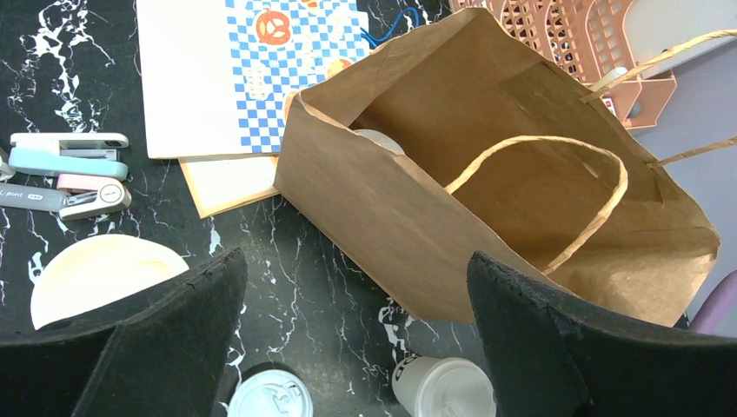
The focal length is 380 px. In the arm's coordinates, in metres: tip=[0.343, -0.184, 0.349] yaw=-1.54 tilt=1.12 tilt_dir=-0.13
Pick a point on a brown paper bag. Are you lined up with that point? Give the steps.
Brown paper bag: at (454, 89)
Where the gripper would land, going straight down: (276, 282)
Offset right in the image ≈ 0.105 m
Offset up in the image ≈ 0.141 m
Image right, in the arm's axes = (cos(yaw), sin(yaw)) = (cos(-1.54), sin(-1.54)) = (0.031, -1.000)
Image up, in the arm's axes = (-sin(yaw), cos(yaw)) = (1.000, 0.031)
Move = offset right · image right + offset up · image up = 0.105 · (0.031, -1.000) + 0.141 · (1.000, 0.031) = (0.144, -0.101) m
Target = tip + move = (0.343, -0.184) + (0.144, -0.101) = (0.487, -0.285) m
Distance to move = √(0.144² + (-0.101)²) = 0.176 m
Lined up (within 0.02 m)? 0.176 ≥ 0.02, so no
